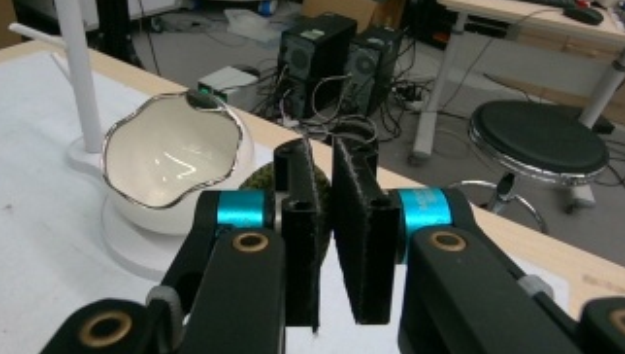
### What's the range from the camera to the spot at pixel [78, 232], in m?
0.376 m

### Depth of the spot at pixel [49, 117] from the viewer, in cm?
51.1 cm

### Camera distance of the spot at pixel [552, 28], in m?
1.213 m

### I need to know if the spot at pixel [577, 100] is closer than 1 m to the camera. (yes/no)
no

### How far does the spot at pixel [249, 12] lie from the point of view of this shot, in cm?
278.0 cm

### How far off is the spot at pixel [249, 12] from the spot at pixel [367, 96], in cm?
139.3 cm

